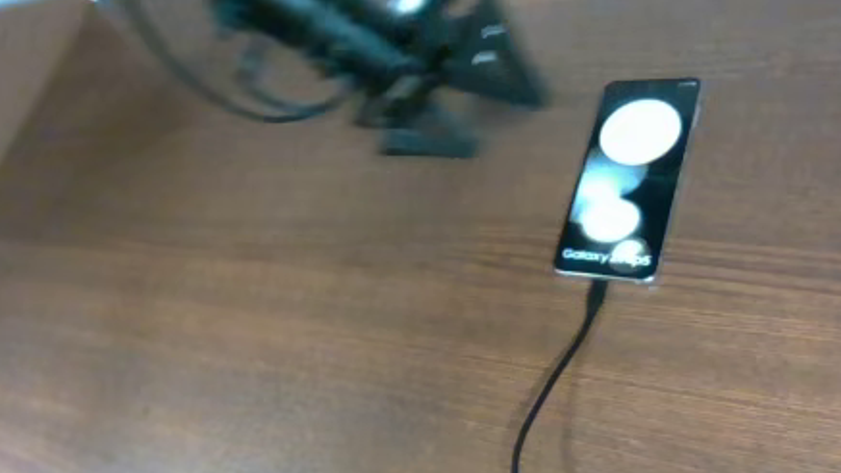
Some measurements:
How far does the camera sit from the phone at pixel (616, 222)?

43.5cm

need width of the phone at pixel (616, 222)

7.0cm

